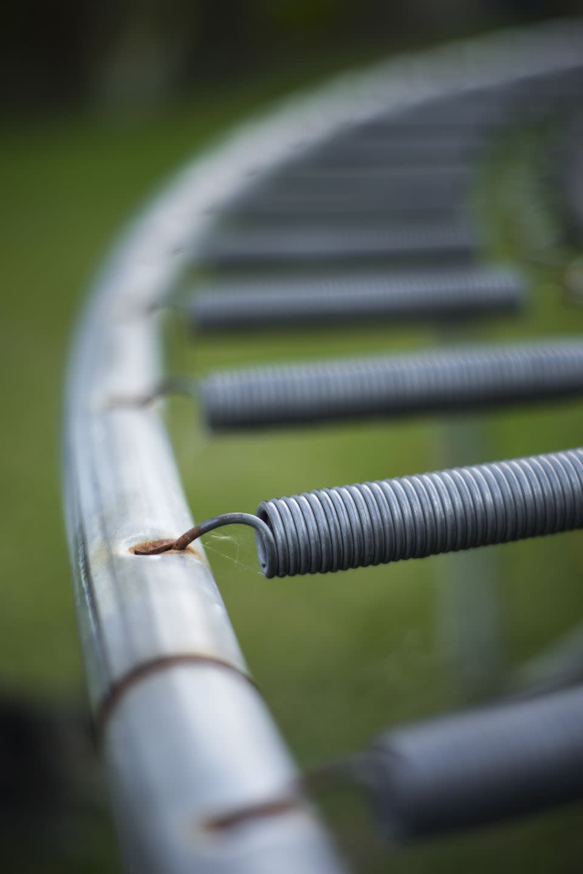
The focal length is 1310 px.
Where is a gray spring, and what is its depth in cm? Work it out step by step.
Pixel: (354, 298)
Opposite edges: (189, 306), (525, 290)
Size in the image = √((525 - 189)² + (306 - 290)²) = 336 px
Physical size ≈ 13.0 cm
Depth = focal length × physical size / size in the image = 1310 × 13.0 / 336 = 50.7 cm
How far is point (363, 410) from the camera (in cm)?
41.2
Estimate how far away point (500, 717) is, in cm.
26.8
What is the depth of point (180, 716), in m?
0.27
